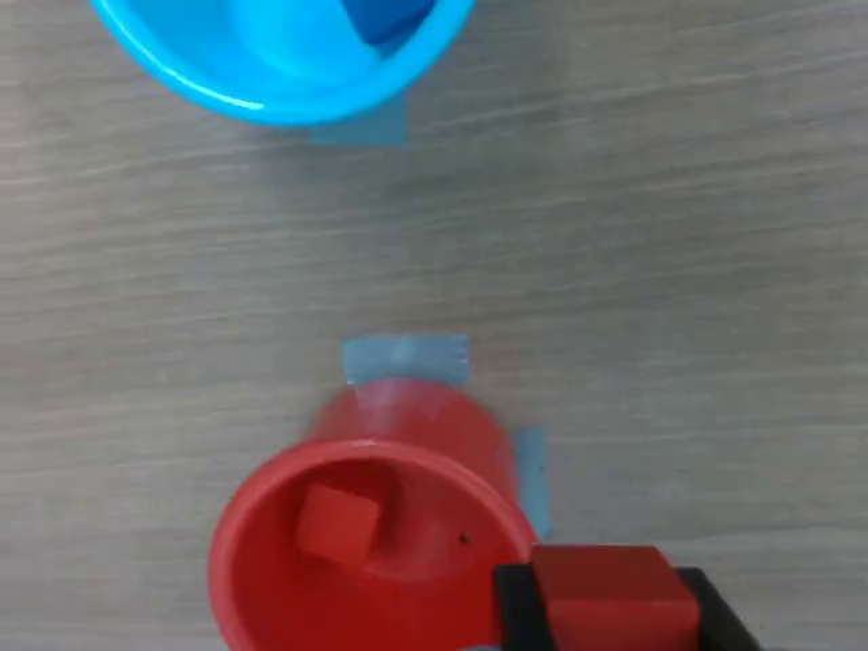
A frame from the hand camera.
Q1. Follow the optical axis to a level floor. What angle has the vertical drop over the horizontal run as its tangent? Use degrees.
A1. 73

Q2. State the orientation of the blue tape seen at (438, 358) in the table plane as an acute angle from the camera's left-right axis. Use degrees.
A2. 2

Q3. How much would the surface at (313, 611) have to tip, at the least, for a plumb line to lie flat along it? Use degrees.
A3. 2

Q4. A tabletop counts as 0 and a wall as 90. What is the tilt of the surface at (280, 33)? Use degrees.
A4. 6

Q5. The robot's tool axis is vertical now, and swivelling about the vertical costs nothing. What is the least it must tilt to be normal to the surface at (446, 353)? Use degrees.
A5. 0

